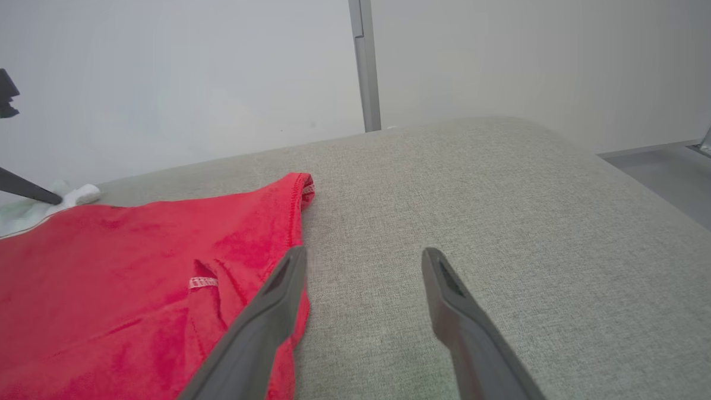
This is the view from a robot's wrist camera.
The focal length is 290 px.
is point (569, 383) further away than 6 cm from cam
yes
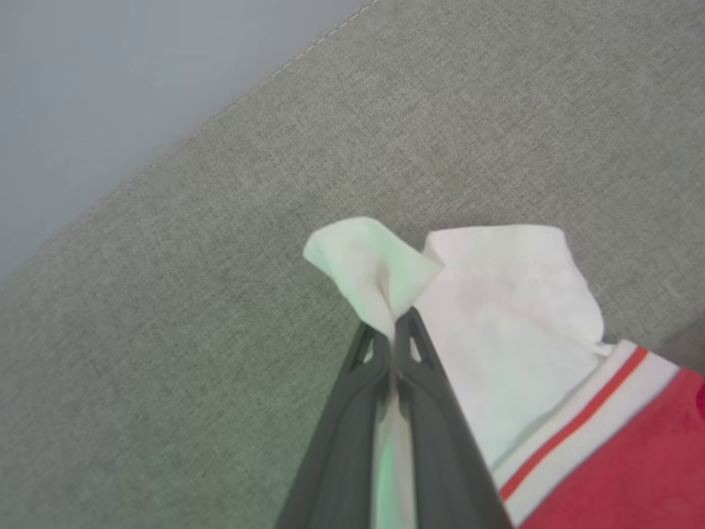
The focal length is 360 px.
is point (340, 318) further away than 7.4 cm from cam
yes
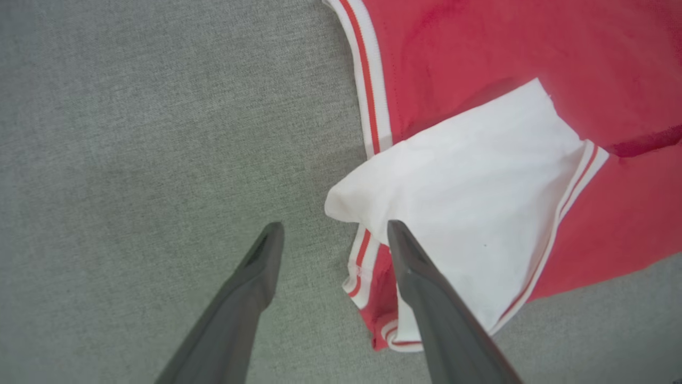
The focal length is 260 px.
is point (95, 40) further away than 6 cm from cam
yes
